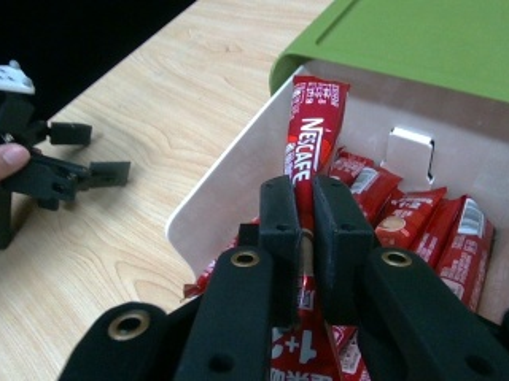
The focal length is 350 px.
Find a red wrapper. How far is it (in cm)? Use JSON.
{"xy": [320, 96], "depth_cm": 13.9}
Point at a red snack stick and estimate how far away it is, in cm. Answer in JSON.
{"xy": [409, 210], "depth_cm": 19.8}
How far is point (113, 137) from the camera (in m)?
0.391
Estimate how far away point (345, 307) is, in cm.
8.0
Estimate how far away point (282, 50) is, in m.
0.411
